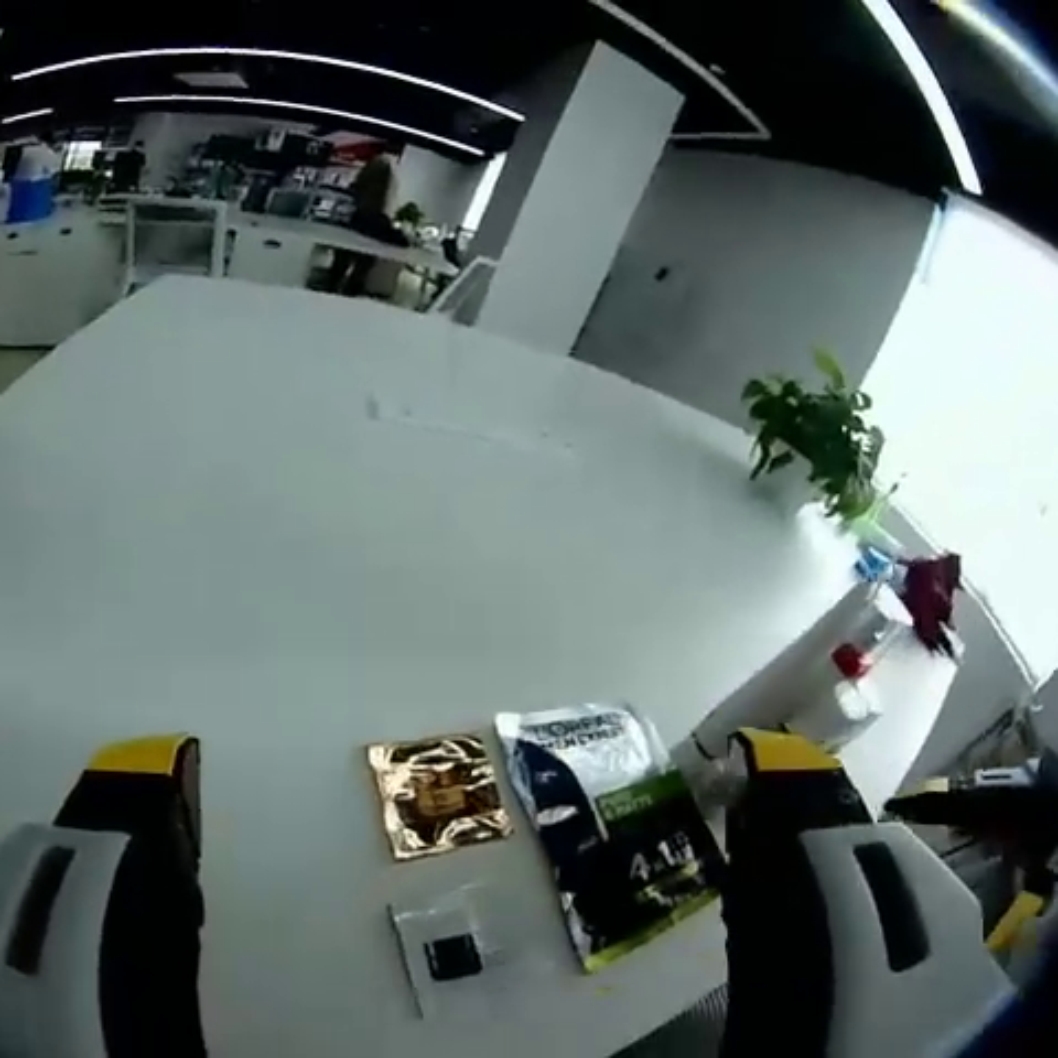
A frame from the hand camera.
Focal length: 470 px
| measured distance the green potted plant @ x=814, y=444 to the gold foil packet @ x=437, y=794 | 951 mm |
